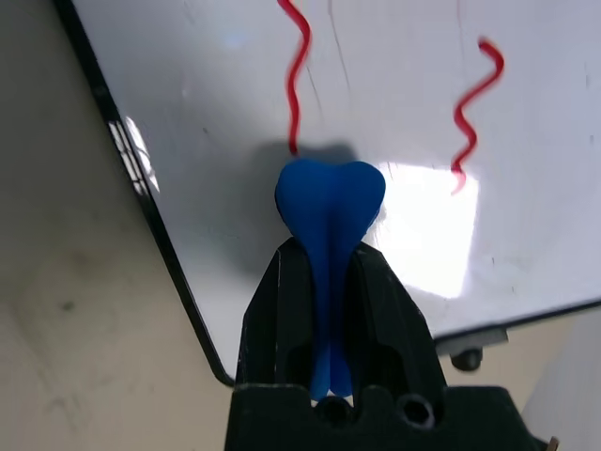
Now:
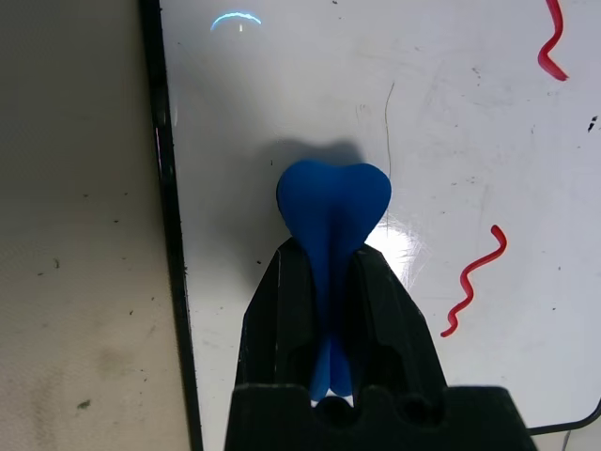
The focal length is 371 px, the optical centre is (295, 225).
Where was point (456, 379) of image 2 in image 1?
[488, 251]
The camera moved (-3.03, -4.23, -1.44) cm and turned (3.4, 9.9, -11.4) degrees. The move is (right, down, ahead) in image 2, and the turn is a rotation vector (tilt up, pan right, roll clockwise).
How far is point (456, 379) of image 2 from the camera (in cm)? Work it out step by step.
Same point in image 1: (488, 251)
Lens distortion: small
Without the rotation = (488, 251) rotated by (-3.4, -9.9, 11.4) degrees = (404, 300)
Parallax in y = 300 - 379 = -79 px
Pixels from centre = 300 - 225 = 75 px
Depth = (focal length * move down - pixels from centre * move ahead) / parallax = (371 * (-4.23) - 75 * (-1.44)) / (-79) = (-1569.33 - (-108)) / (-79) = -1461.33 / (-79) = 18.5 cm
